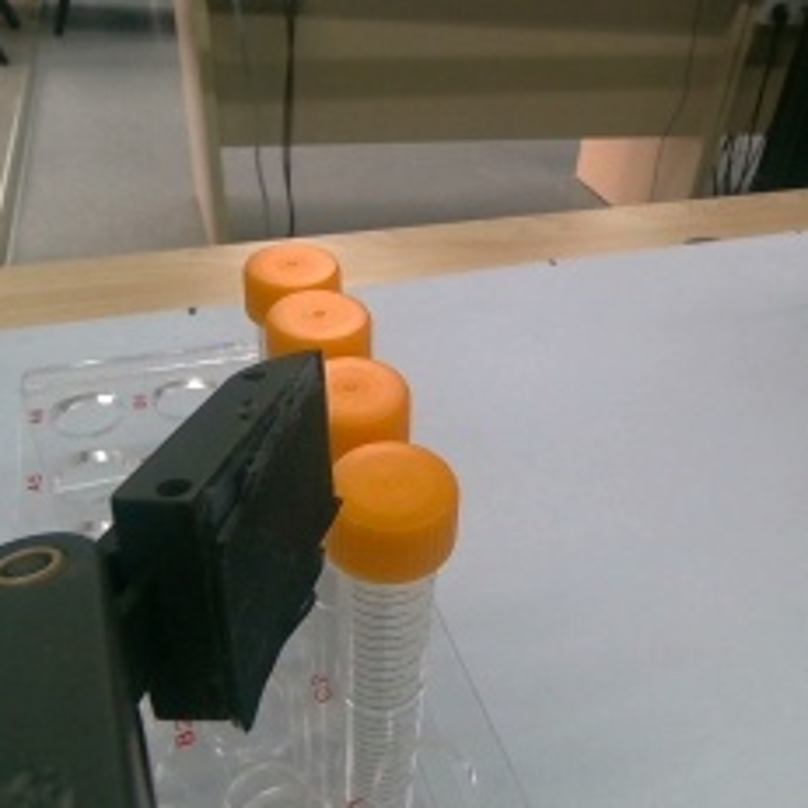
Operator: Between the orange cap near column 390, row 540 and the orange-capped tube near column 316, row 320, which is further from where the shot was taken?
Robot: orange-capped tube
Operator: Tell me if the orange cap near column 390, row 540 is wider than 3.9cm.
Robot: No.
